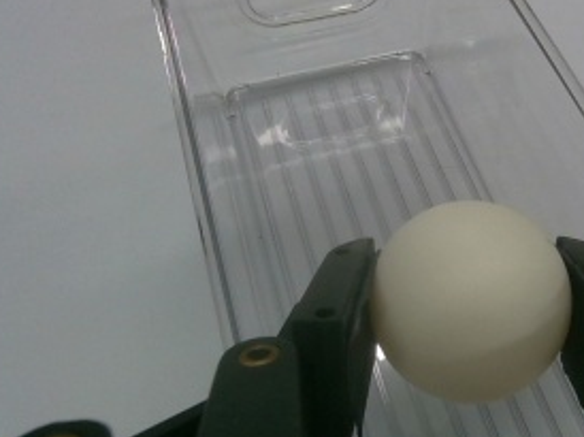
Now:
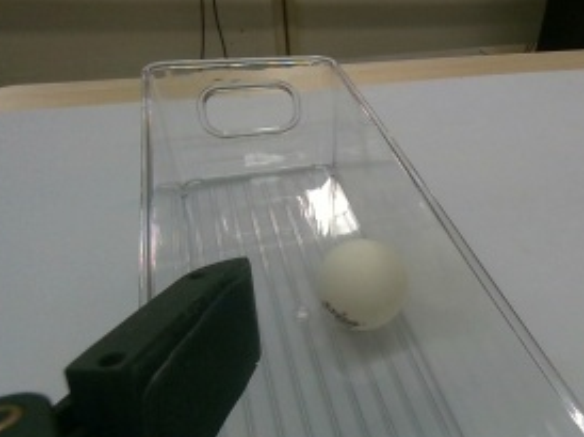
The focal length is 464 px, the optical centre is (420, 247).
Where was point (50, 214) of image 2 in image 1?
[63, 154]
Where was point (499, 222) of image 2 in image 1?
out of view
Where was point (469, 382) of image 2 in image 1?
out of view
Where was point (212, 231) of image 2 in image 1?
[279, 178]
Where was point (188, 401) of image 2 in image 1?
on the gripper
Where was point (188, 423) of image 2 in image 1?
on the gripper
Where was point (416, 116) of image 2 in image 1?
out of view
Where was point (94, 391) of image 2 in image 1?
on the gripper
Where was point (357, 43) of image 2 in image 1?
out of view
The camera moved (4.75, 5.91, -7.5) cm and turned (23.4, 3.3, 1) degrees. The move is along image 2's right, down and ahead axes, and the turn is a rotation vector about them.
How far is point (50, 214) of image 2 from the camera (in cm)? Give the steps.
Same point in image 1: (63, 154)
Lens distortion: small
Corrected for the turn = (63, 154) rotated by (-23.4, -3.3, -1) degrees = (16, 353)
Disparity in y = 353 - 214 = 139 px
Pixels from centre = 353 - 247 = 106 px
Depth = (focal length × move down - pixels from centre × move ahead) / disparity = (464 × 5.91 - 106 × (-7.5)) / 139 = (2742.24 - (-795)) / 139 = 3537.24 / 139 = 25.4 cm
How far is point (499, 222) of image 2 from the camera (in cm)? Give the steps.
Same point in image 1: out of view, so can't triangulate
Depth ≈ 29.2 cm
